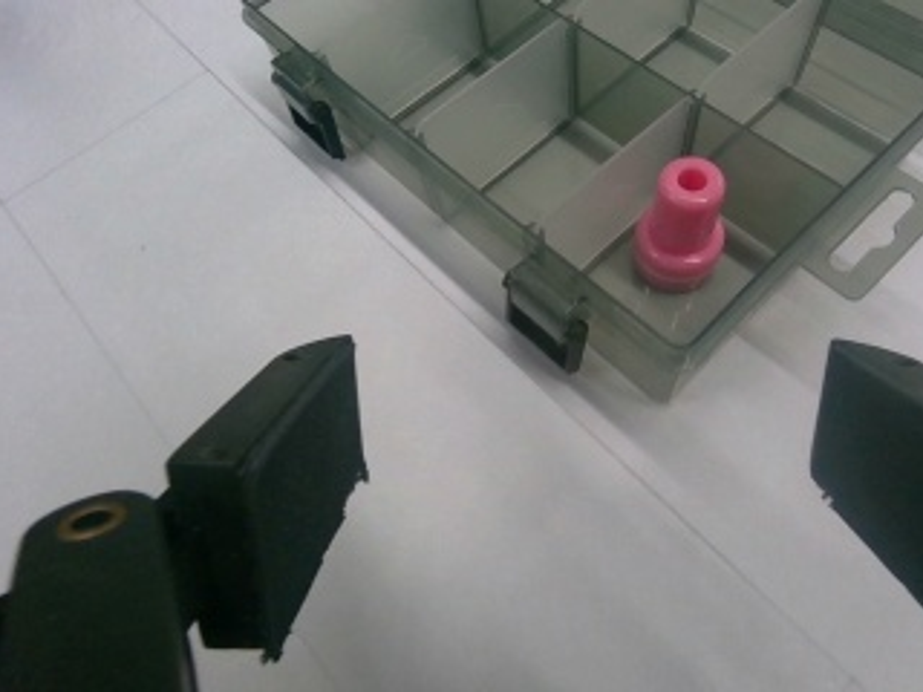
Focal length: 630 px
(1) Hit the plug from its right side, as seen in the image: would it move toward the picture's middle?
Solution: yes
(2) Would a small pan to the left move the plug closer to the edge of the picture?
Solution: yes
